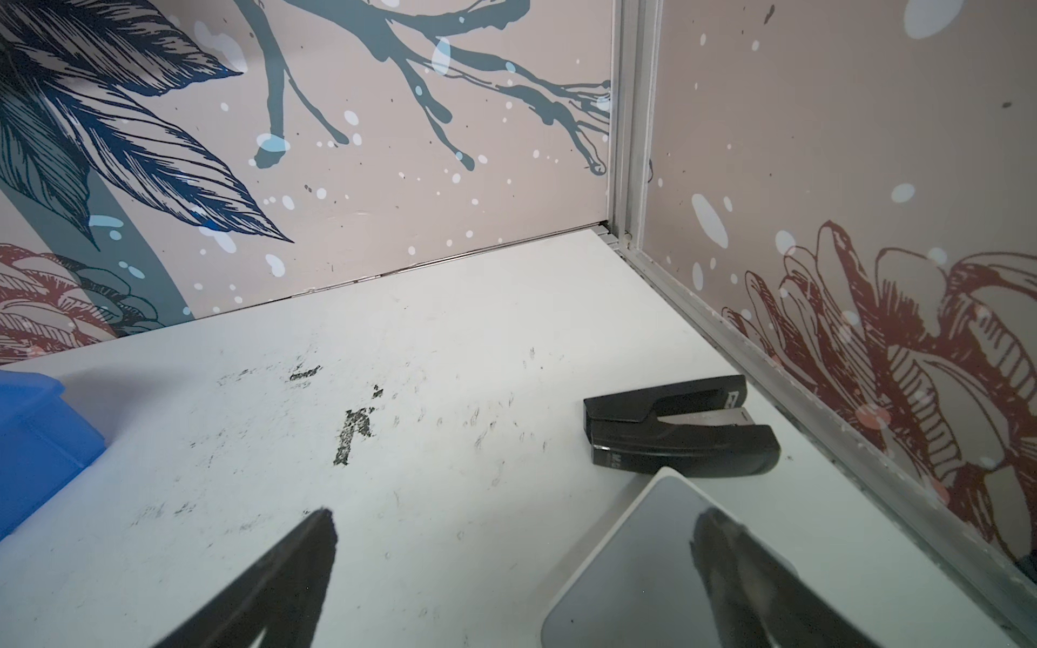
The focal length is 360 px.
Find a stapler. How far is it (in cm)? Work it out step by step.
Location: (711, 441)
Edges: (590, 443), (754, 423)
Apparent size = sqrt((754 - 590)**2 + (443 - 423)**2) = 165 px
Real size ~ 9.3 cm
Depth = focal length * real size / apparent size = 360 * 9.3 / 165 = 20.3 cm
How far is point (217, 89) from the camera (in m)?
0.36
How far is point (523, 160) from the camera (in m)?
0.46
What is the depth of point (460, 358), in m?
0.31
